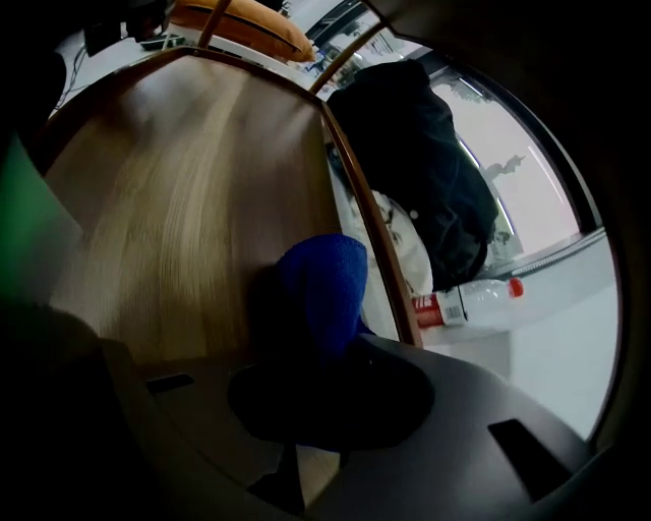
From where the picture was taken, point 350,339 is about 8.8 cm away.
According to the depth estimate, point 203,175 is 7.9 cm from the camera.
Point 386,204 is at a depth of 25.5 cm.
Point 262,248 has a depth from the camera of 10.0 cm.
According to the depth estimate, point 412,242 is 24.1 cm from the camera.
